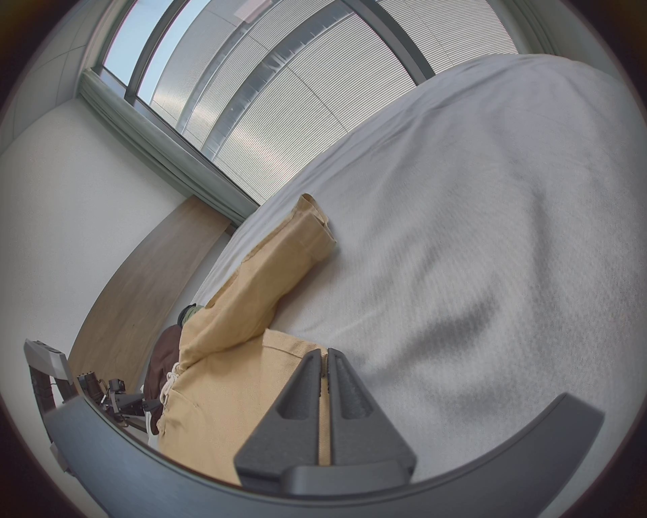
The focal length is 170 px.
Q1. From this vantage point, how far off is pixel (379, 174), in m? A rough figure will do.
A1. Approximately 0.20 m

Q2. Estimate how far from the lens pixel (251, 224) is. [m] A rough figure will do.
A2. Approximately 0.80 m

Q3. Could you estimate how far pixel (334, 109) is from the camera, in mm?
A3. Approximately 788 mm

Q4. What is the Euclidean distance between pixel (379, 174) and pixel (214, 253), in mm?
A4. Approximately 1246 mm

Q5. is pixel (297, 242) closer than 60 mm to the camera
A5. No

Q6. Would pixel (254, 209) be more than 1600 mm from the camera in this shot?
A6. No

